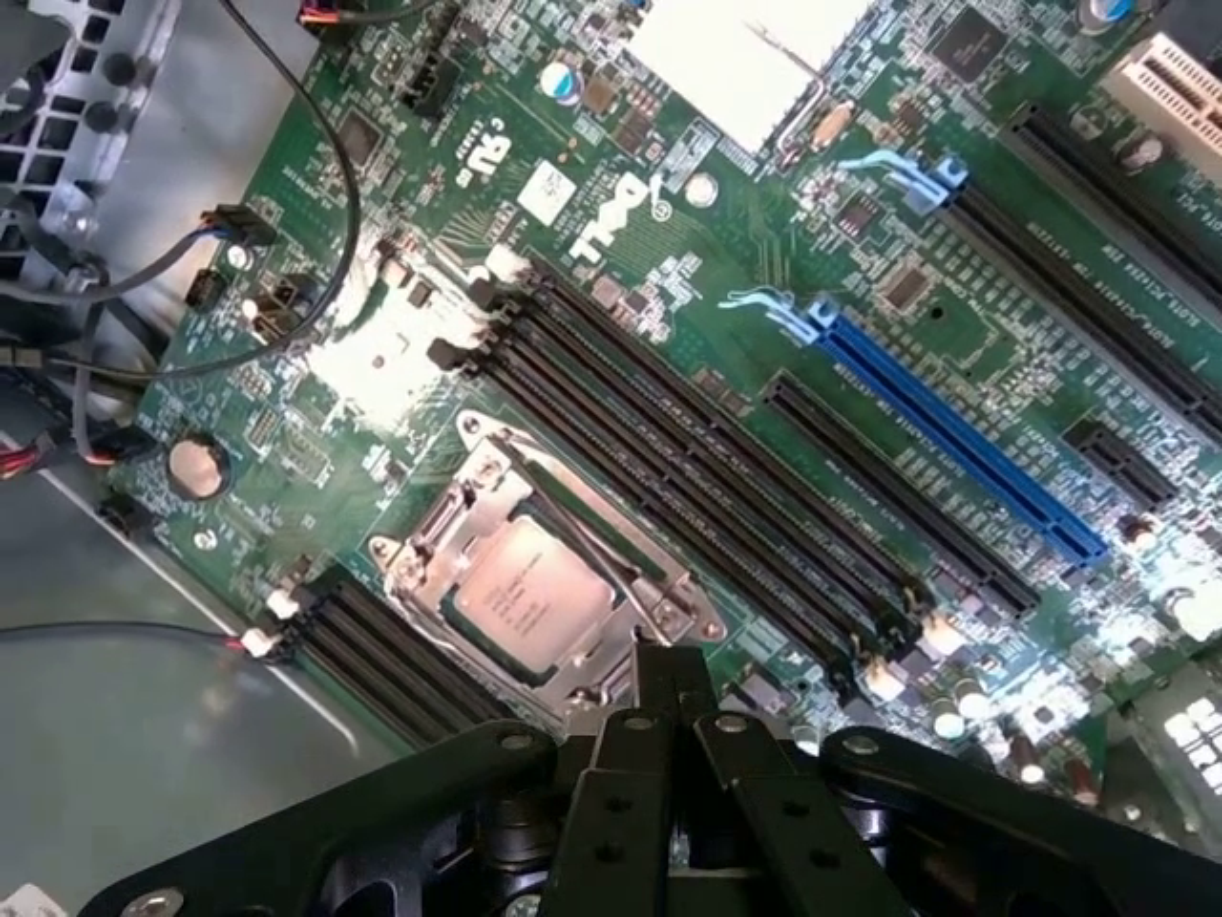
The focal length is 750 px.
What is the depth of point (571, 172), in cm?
20.0
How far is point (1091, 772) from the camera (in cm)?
21.0
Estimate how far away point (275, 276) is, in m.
0.230
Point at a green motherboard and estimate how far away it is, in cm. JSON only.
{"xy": [631, 201], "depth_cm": 19.8}
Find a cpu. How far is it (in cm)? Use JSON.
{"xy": [522, 593], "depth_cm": 23.2}
